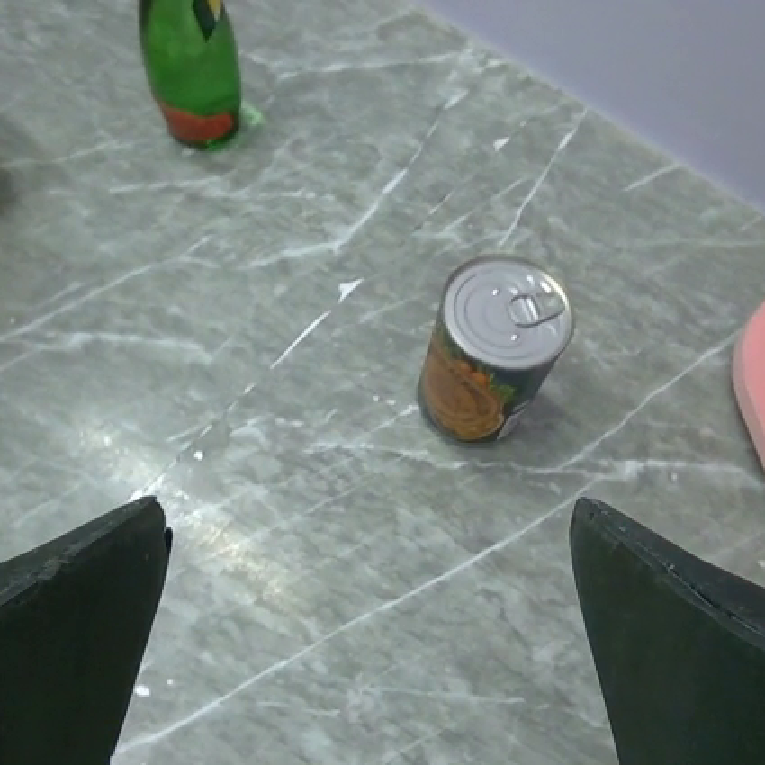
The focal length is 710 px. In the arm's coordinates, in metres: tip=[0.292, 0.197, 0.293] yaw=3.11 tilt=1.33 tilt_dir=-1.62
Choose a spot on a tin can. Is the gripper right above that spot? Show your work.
Tin can: pixel (497, 348)
Where the gripper would land: (349, 676)
Error right in the image ~ 0.072 m
Error up in the image ~ 0.156 m
Image right, in the arm's axes = (cos(yaw), sin(yaw)) = (cos(3.11), sin(3.11)) = (-1.000, 0.032)
Image up, in the arm's axes = (-sin(yaw), cos(yaw)) = (-0.032, -1.000)
Move = error right * image right + error up * image up = 0.072 * (-1.000, 0.032) + 0.156 * (-0.032, -1.000) = (-0.077, -0.154) m
Goal = tip + move = (0.292, 0.197) + (-0.077, -0.154) = (0.215, 0.043) m
Length of the move = sqrt((-0.077)**2 + (-0.154)**2) = 0.172 m
Lined up (within 0.02 m)? 0.172 >= 0.02, so no
